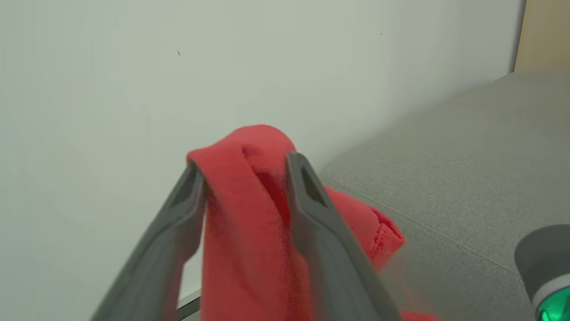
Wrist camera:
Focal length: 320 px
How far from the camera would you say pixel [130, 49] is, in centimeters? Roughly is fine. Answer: 48
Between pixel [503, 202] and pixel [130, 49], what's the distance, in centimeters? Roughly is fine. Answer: 63
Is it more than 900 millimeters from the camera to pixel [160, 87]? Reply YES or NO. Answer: NO
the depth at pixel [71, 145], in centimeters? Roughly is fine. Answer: 47
